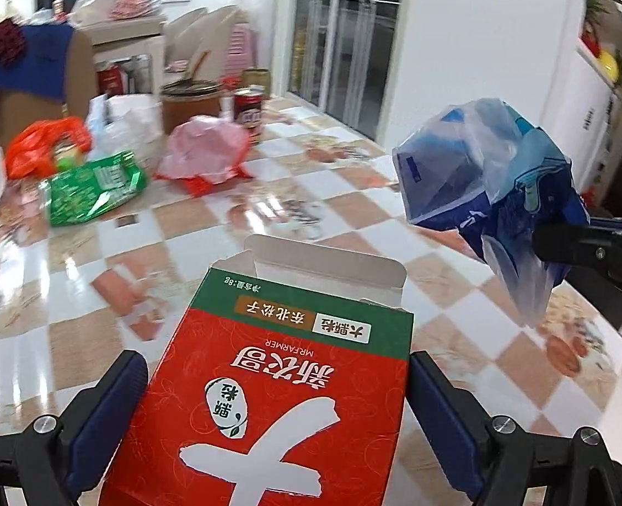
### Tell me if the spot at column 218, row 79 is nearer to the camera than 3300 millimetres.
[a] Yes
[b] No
a

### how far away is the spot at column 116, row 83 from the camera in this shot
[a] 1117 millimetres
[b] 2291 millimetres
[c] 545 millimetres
b

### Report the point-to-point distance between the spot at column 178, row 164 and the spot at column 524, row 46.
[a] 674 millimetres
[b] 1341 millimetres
b

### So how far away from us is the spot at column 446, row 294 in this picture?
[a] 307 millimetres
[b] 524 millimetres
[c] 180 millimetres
a

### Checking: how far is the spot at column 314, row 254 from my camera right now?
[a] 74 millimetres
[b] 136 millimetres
b

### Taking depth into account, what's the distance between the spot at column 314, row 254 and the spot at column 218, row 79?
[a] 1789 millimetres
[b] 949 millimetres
a

